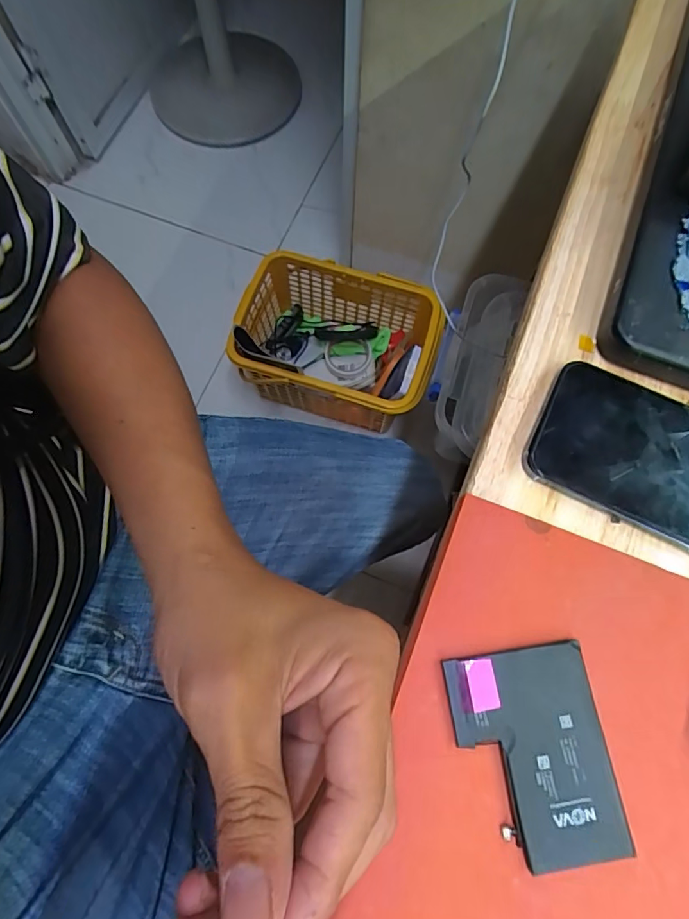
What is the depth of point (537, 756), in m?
0.22
